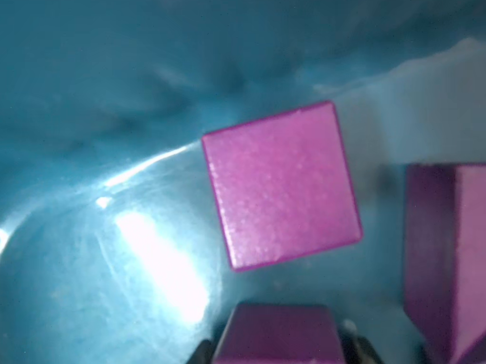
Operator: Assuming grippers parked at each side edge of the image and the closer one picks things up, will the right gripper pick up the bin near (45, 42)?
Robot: no
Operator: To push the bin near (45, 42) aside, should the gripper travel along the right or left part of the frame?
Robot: left
